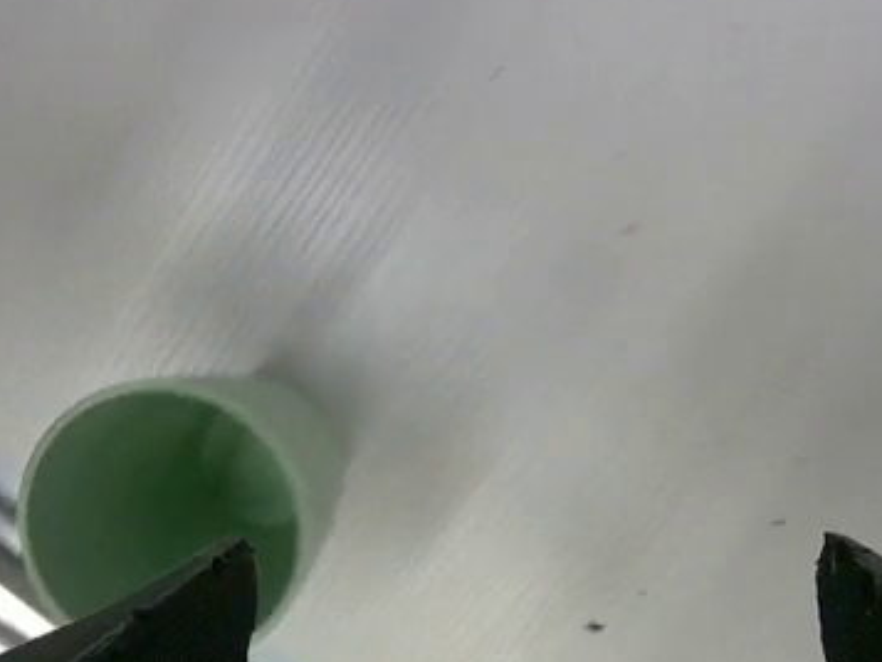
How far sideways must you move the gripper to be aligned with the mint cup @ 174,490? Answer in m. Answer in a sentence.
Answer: The side-to-side move that centers the gripper on the mint cup @ 174,490 is 0.120m to the left.
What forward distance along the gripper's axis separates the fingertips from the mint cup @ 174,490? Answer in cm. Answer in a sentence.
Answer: The gripper's remaining advance to be level with the mint cup @ 174,490 is 11.0cm.
